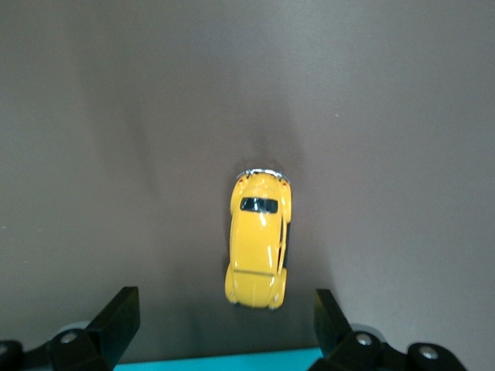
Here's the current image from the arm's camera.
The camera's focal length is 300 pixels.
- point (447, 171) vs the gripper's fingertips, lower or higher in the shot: Higher
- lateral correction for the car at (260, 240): Right
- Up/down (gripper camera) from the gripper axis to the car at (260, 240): Up
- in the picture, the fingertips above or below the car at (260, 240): Below
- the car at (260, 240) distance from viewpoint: 20.7 cm
